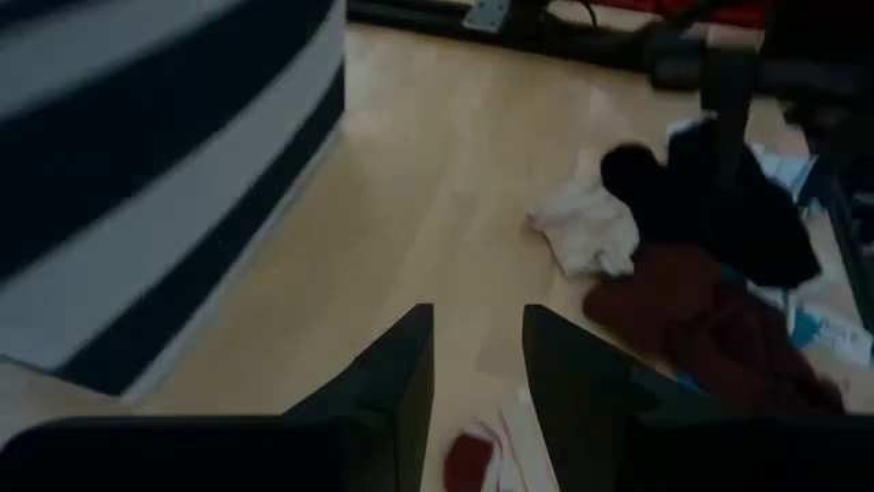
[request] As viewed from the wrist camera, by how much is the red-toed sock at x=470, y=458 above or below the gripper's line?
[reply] Down: 6.6 inches
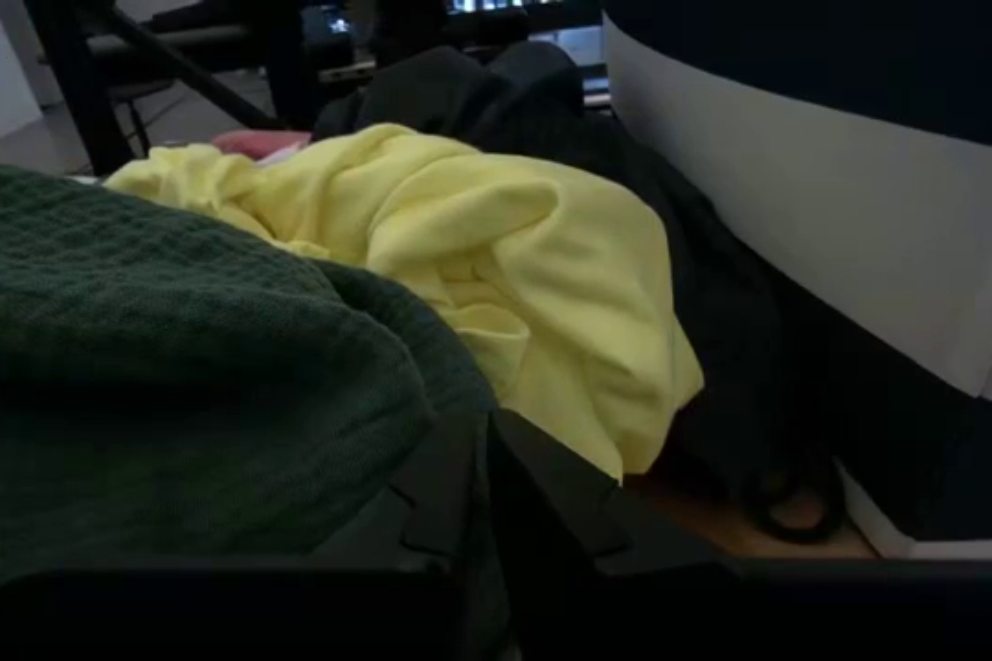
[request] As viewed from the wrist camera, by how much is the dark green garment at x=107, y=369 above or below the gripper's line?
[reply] Up: 0.6 inches
